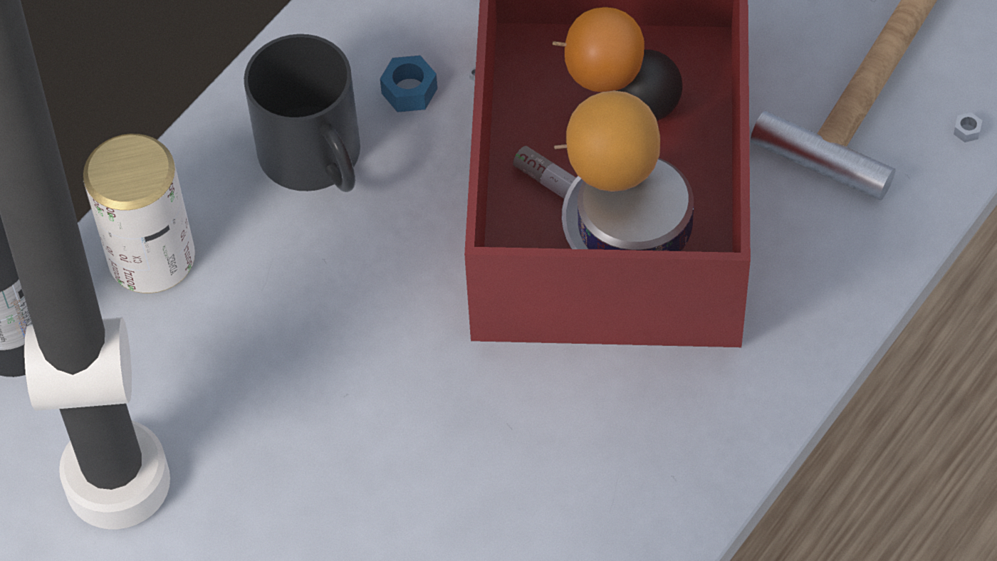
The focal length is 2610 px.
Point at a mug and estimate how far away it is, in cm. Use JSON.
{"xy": [299, 92], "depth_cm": 202.5}
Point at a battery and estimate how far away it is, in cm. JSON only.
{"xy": [543, 171], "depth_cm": 198.3}
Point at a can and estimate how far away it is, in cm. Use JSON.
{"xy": [639, 213], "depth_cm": 189.6}
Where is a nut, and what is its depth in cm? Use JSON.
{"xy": [969, 121], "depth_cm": 201.6}
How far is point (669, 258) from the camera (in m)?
1.82
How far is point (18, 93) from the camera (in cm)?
149.3
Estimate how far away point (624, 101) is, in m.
1.86
